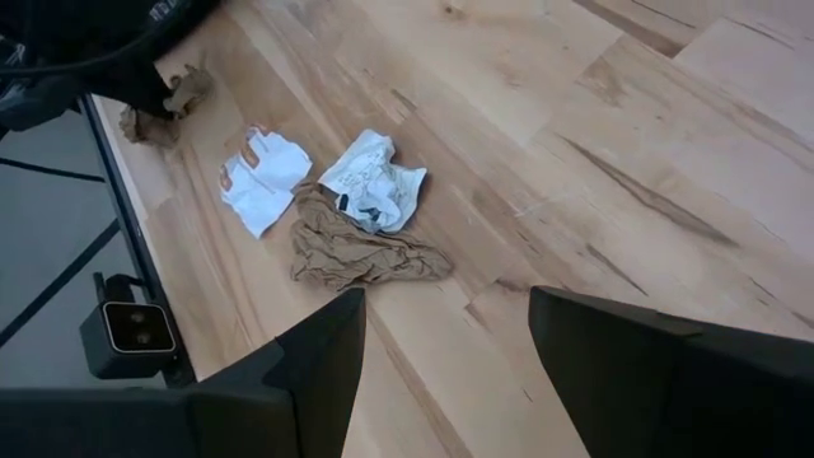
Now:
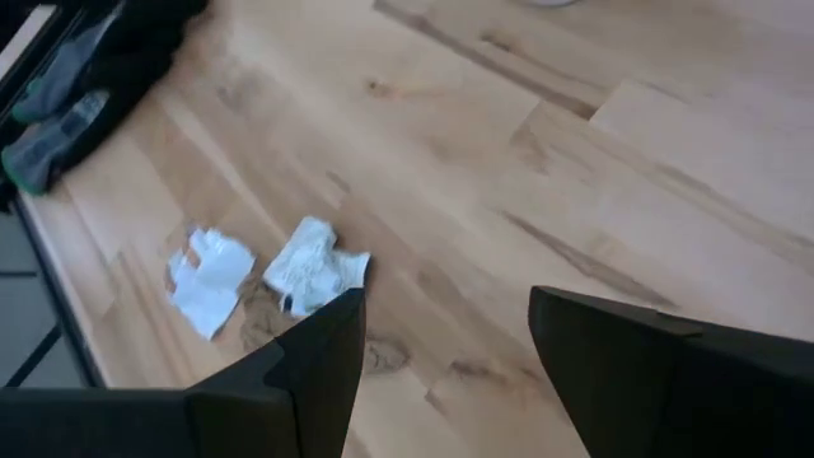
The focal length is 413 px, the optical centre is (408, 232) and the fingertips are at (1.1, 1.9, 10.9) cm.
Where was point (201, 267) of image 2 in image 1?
[258, 168]
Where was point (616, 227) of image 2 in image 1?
[686, 164]
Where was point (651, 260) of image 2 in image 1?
[718, 198]
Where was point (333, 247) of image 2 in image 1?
[391, 159]
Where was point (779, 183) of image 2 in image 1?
out of view
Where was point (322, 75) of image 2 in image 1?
out of view
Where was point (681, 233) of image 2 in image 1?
[755, 176]
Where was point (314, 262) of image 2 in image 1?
[372, 170]
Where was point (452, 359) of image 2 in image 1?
[497, 276]
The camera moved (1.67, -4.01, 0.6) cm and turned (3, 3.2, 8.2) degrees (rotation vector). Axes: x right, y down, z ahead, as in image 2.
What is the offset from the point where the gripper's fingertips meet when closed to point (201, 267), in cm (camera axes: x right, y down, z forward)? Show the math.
Match in image 1: (258, 168)
Lens distortion: small
With the camera's turn undone = (258, 168) rotated by (-3, -3.2, -8.2) degrees = (226, 213)
Disparity in y = 213 - 267 = -54 px
Pixels from centre = 213 - 232 = -19 px
Depth = (focal length · move down - pixels from centre · move ahead) / disparity = (413 · (-4.01) - (-19) · 0.6) / (-54) = (-1656.13 - (-11.4)) / (-54) = -1644.73 / (-54) = 30.5 cm
Right of the camera ≈ -15.4 cm
Down from the camera ≈ 2.6 cm
From the fingertips = (right, down, depth) - fingertips = (-15.4, 2.6, 30.5) - (1.1, 1.9, 10.9) = (-16.5, 0.7, 19.6) cm
Is that point where the fingertips would close? no
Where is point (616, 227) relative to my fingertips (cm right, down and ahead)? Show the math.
Match in image 1: (686, 164)
Lens distortion: small
With the camera's turn undone = (686, 164) rotated by (-3, -3.2, -8.2) degrees = (641, 152)
Disparity in y = 152 - 227 = -75 px
Pixels from centre = 152 - 232 = -80 px
Depth = (focal length · move down - pixels from centre · move ahead) / disparity = (413 · (-4.01) - (-80) · 0.6) / (-75) = (-1656.13 - (-48)) / (-75) = -1608.13 / (-75) = 21.4 cm
Right of the camera = (x - centre x) · depth / focal length = (616 - 408) · 21.4 / 413 = 10.8 cm
Down from the camera = (y - centre y) · depth / focal length = (227 - 232) · 21.4 / 413 = -0.3 cm
From the fingertips = (right, down, depth) - fingertips = (10.8, -0.3, 21.4) - (1.1, 1.9, 10.9) = (9.7, -2.2, 10.5) cm
Is that point where the fingertips would close? no
